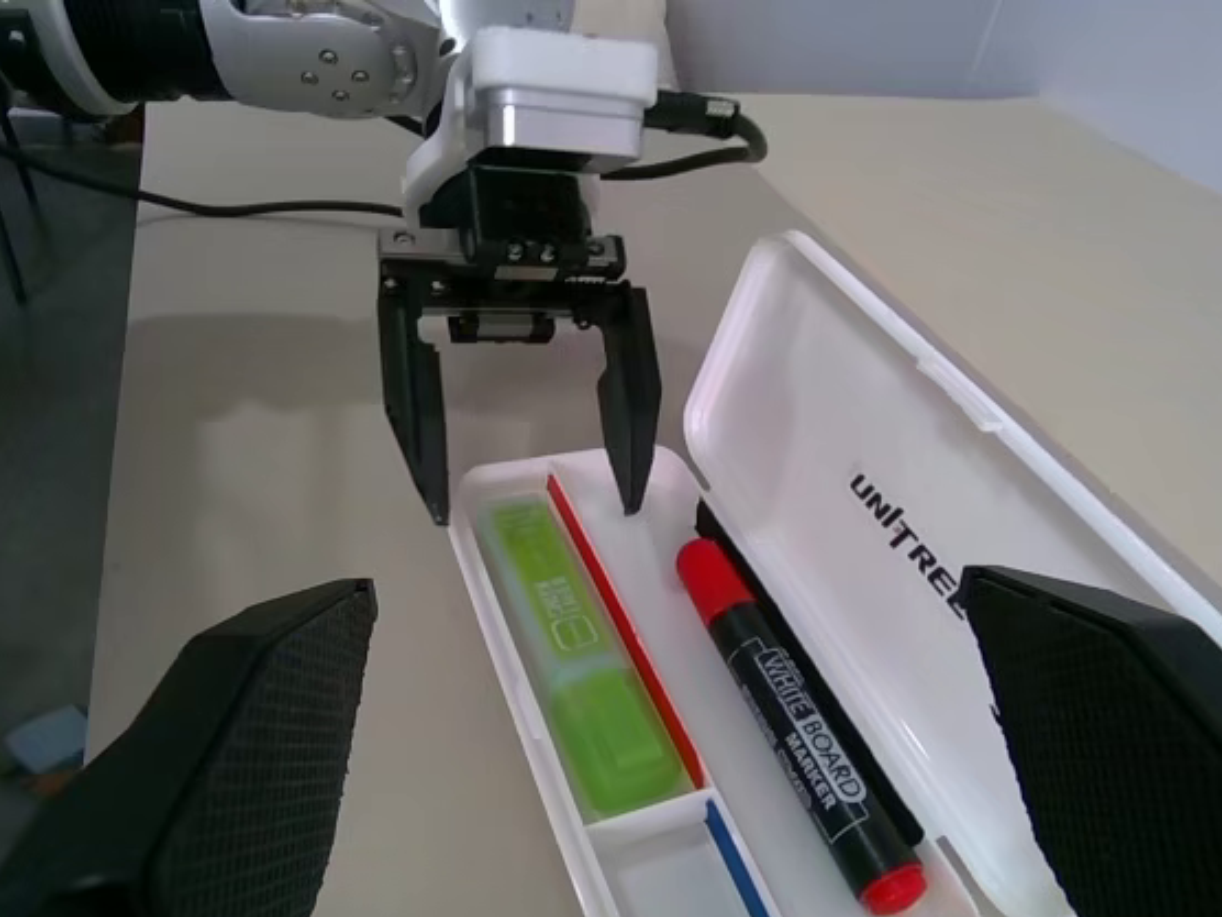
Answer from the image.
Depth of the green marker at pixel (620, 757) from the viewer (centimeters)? 21.2 centimeters.
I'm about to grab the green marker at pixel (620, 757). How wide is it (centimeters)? I'd say 2.5 centimeters.
